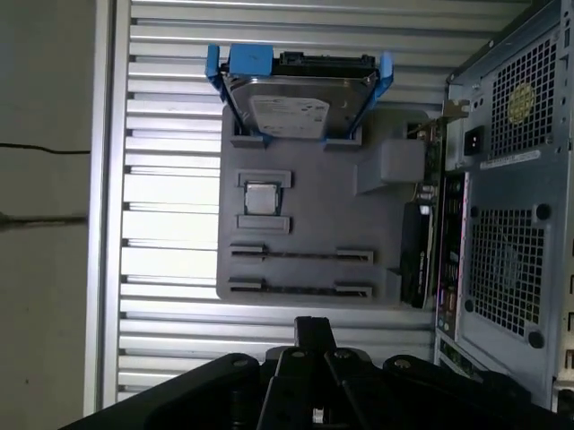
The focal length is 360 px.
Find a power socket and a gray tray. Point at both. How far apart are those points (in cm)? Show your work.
Power socket: pixel (473, 141), depth ≈ 33.9 cm
Gray tray: pixel (306, 225), depth ≈ 36.8 cm
Difference across the image ≈ 18.0 cm
Depth difference = 36.8 − 33.9 = 2.9 cm
Distance = √(difference across the image² + depth difference²) = √(18.0² + 2.9²) = 18.2 cm
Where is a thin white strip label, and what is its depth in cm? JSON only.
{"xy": [511, 160], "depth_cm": 25.7}
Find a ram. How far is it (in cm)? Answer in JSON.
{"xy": [300, 256], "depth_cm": 36.6}
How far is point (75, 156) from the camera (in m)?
1.18
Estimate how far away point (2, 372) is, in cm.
119.1
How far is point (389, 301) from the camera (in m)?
0.37
